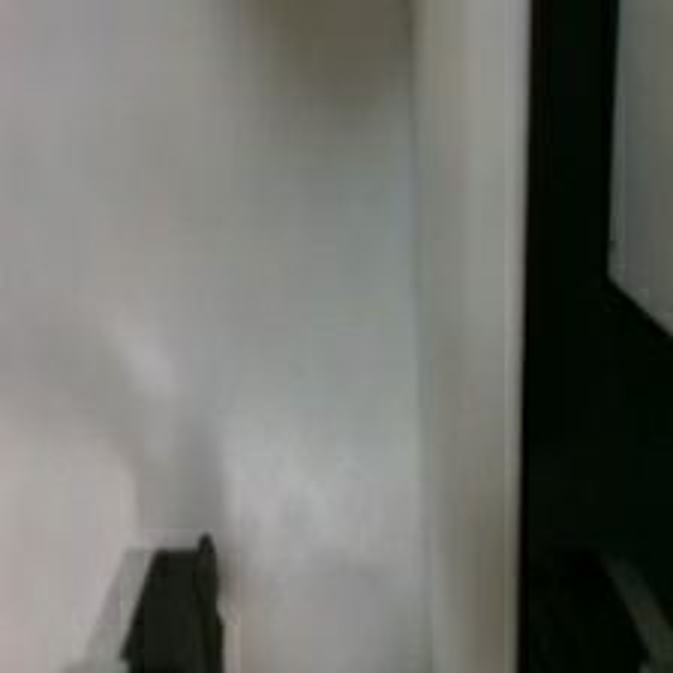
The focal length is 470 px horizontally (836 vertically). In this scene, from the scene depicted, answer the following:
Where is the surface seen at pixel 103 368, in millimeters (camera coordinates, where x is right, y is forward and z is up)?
(-39, 78, -3)

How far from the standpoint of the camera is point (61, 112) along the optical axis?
70mm

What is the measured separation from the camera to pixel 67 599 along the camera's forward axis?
86mm

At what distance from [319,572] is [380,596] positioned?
1.2 cm

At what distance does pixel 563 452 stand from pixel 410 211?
0.123 ft

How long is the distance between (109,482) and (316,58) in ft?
0.176

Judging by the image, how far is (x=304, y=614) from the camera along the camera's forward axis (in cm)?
9.2

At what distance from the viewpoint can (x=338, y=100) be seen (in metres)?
0.074

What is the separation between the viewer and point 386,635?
0.095 meters

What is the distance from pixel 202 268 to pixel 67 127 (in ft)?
0.073

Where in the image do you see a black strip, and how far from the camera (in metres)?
[572, 362], 0.083 metres

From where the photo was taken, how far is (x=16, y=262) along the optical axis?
0.241 ft

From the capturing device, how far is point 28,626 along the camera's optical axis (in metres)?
0.086

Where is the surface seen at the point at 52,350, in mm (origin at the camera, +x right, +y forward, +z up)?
(-47, 77, -2)

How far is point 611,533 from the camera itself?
90mm
